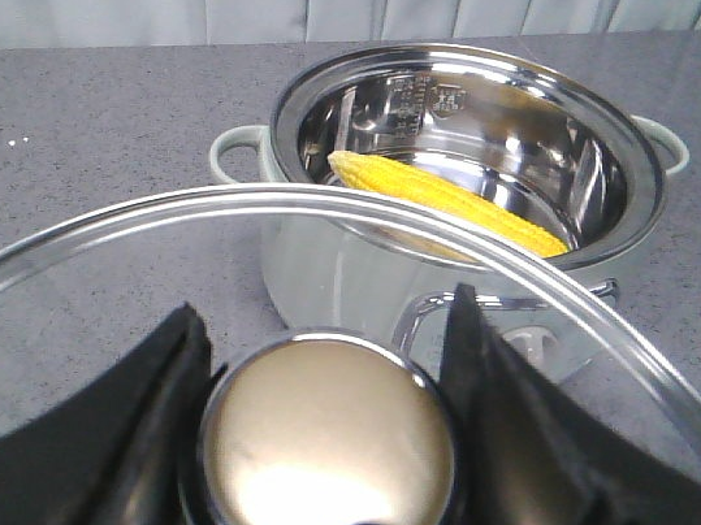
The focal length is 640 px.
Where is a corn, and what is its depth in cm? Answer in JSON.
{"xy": [377, 173], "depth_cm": 42.9}
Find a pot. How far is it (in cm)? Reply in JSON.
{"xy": [492, 121], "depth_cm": 48.1}
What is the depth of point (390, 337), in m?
0.333
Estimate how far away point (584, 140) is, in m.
0.425
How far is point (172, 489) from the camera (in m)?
0.095
